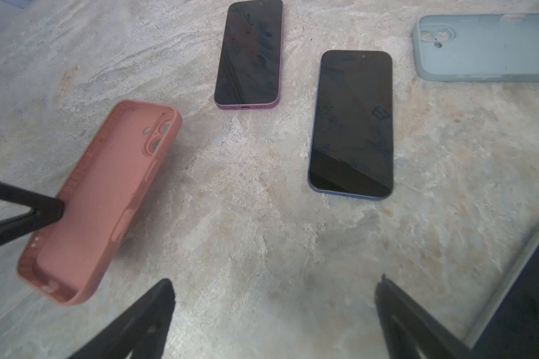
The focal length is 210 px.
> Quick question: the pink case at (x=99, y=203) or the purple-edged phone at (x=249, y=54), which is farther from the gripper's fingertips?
The purple-edged phone
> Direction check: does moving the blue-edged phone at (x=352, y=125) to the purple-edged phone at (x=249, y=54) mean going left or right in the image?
Left
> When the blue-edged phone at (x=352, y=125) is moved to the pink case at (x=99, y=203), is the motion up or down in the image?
Down
